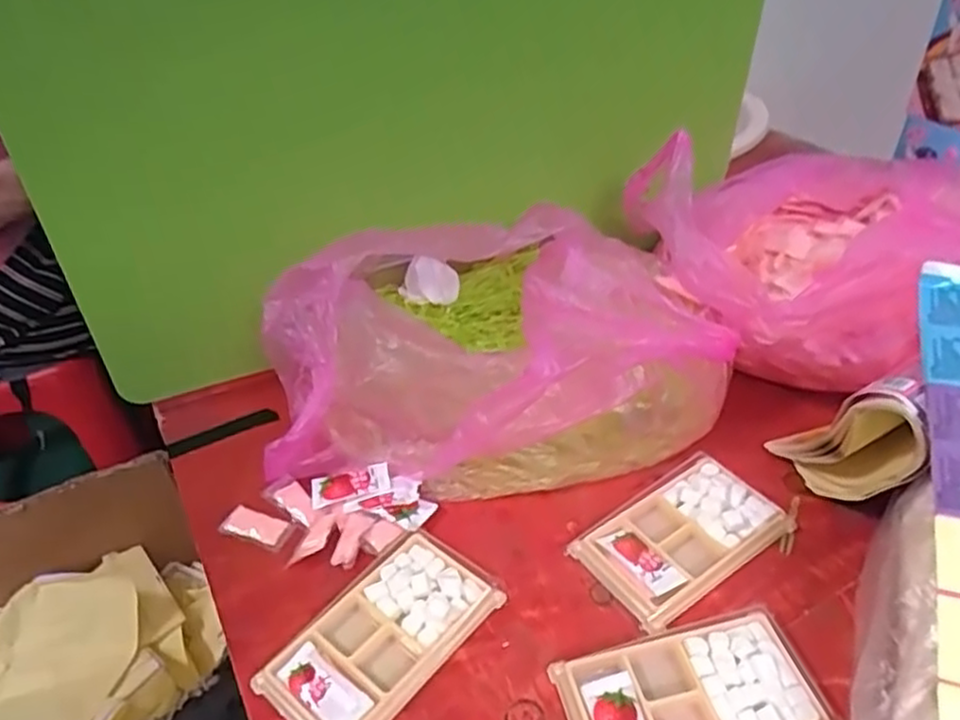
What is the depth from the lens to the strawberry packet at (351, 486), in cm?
51.1
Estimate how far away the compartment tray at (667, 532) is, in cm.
47.5
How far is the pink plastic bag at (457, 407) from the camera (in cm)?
54.3
